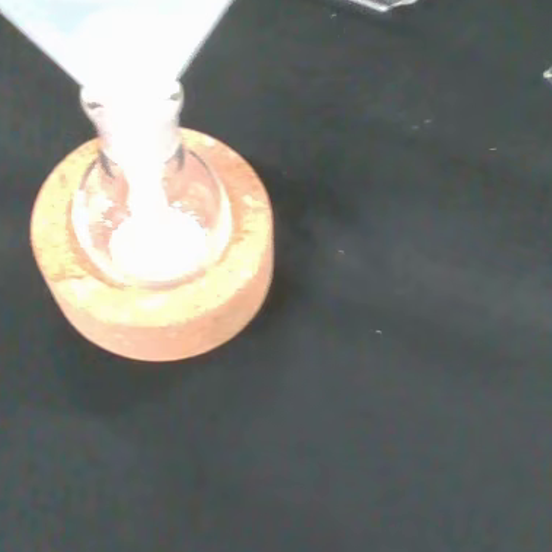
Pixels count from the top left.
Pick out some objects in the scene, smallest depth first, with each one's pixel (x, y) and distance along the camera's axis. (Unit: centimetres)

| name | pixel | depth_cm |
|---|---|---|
| clear glass flask | [147, 210] | 28.3 |
| cork ring stand | [198, 315] | 29.1 |

